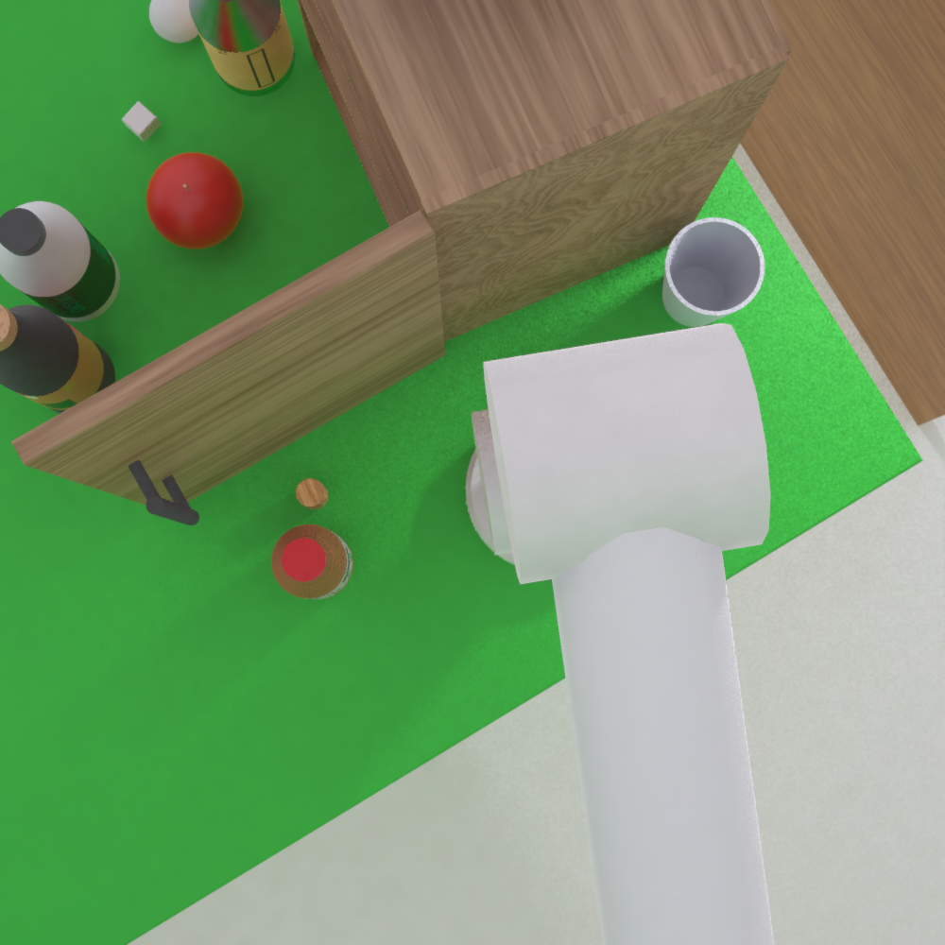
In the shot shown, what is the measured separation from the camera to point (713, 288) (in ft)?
4.034

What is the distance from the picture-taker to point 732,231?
1141mm

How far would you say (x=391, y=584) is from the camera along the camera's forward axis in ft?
3.981

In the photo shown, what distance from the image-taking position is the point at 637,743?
64.2cm

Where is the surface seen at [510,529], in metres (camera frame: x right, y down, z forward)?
(0.016, 0.024, 0.669)

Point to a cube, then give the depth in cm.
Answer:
[141,121], 122.4 cm

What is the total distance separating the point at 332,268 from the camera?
825 mm

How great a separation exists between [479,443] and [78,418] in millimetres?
275

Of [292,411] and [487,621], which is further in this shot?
[487,621]

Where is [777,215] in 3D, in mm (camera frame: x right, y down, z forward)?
(380, -320, 1995)

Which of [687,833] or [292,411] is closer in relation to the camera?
[687,833]

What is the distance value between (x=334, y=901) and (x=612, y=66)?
1.329 meters

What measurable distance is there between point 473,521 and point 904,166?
26.23 inches

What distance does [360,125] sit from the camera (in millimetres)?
1101

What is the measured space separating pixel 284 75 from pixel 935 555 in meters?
1.094

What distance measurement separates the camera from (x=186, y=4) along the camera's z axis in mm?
1210

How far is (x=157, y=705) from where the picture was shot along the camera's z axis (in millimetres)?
1205

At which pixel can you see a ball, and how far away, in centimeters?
(173, 20), 121.0 centimeters

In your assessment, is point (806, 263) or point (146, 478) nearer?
point (146, 478)
